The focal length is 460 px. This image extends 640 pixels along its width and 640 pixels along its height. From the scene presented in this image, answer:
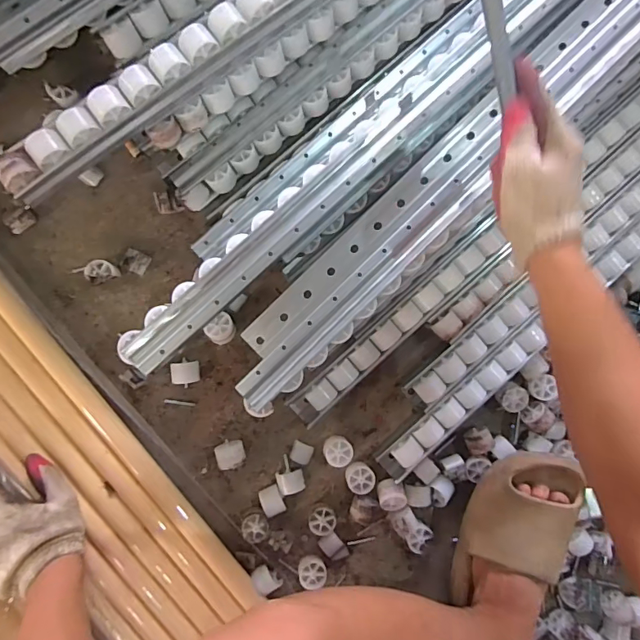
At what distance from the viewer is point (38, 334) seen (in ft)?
1.799

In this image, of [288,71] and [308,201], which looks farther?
[288,71]

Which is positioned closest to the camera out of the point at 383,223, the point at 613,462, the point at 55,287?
the point at 613,462

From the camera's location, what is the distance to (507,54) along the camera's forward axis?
38.1cm

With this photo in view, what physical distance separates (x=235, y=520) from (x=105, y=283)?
1.101ft

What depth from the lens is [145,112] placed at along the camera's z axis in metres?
0.461

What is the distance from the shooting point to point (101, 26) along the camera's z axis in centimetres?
45.8

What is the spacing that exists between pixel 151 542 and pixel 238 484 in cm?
12.1

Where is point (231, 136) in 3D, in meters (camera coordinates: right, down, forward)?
(-0.104, -0.214, 0.532)

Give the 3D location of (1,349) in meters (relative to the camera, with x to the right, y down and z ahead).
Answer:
(-0.379, 0.035, 0.542)

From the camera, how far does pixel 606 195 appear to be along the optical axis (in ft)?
1.920

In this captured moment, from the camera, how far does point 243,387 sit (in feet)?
1.504

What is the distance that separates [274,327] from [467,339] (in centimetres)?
24.6

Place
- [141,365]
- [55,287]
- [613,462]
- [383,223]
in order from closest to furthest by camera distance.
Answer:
[613,462] → [141,365] → [383,223] → [55,287]

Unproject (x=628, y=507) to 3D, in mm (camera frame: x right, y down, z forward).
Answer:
(218, 132, 321)

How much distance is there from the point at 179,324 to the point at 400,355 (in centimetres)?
29.0

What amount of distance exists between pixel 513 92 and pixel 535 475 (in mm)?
419

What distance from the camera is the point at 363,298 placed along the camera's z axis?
1.544 ft

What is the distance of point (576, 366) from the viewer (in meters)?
0.362

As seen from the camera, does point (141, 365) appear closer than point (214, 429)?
Yes

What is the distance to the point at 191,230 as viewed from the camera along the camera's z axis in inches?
22.48

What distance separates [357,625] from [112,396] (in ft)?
1.236

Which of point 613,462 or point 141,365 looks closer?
point 613,462
